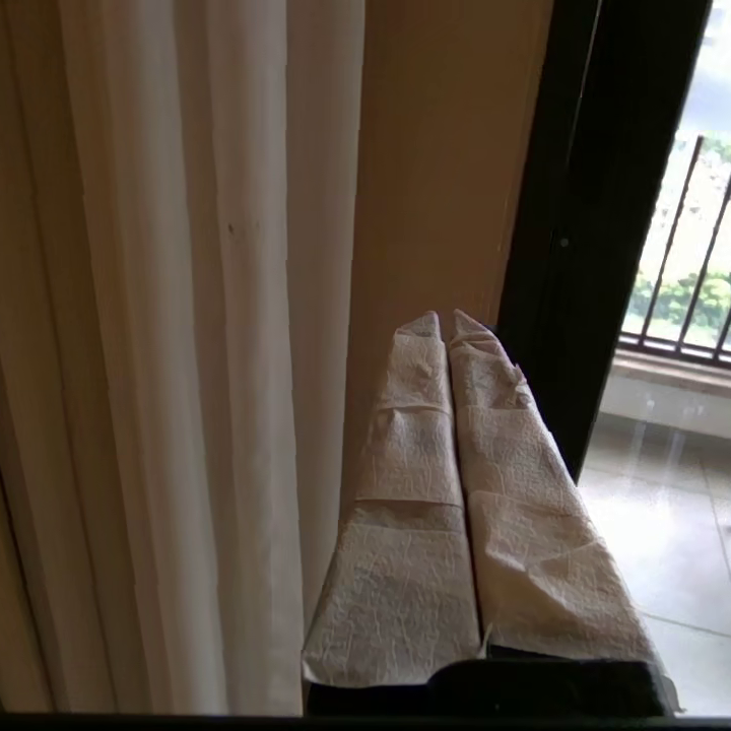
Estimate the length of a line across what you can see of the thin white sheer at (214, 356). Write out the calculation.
Actual size ≈ 17.3 cm
Endpoints: (105, 356), (345, 356)
Size in pixels = 345 - 105 = 240 px
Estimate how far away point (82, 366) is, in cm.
46.5
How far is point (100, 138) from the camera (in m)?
0.350
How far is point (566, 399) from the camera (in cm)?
70.7
